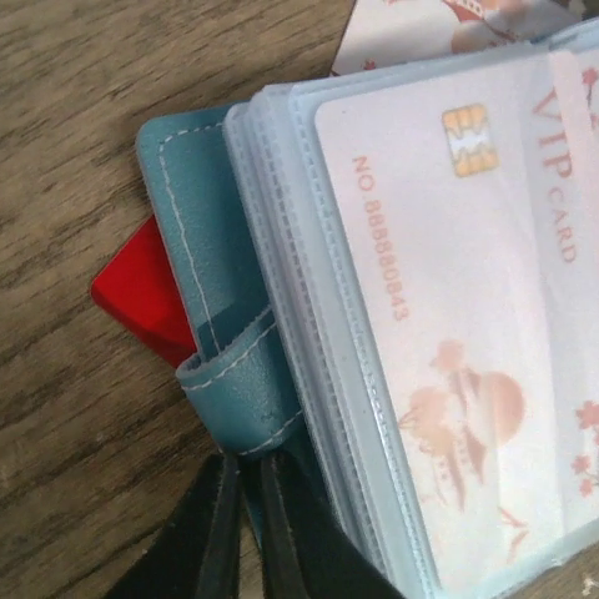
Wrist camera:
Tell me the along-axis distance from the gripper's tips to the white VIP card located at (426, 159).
11 mm
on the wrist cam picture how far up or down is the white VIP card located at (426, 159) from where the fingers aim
up by 59 mm
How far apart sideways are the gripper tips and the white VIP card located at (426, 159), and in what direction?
right by 29 mm
